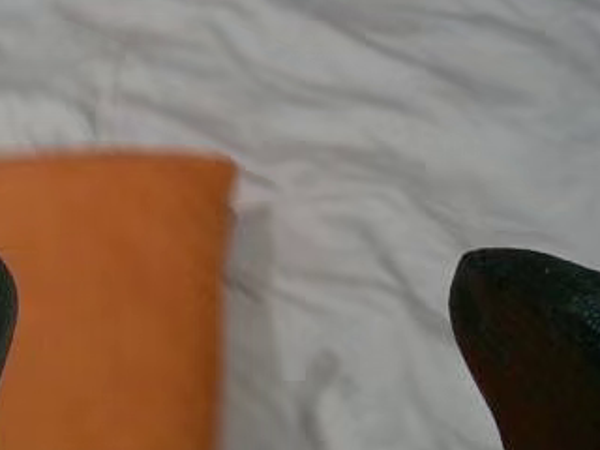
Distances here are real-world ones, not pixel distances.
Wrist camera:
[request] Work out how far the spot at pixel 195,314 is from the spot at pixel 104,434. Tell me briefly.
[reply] ~9.4 cm
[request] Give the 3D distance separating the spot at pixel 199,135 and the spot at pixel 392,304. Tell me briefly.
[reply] Best guess: 23.4 cm.
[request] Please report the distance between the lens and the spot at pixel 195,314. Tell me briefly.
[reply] Looks like 37.2 cm.
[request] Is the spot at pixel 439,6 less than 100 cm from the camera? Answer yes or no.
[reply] yes
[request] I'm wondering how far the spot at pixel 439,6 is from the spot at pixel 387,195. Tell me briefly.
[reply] Estimated: 26.8 cm.
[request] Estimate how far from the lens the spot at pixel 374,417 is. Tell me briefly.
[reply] The camera is 33.3 cm from the spot at pixel 374,417.
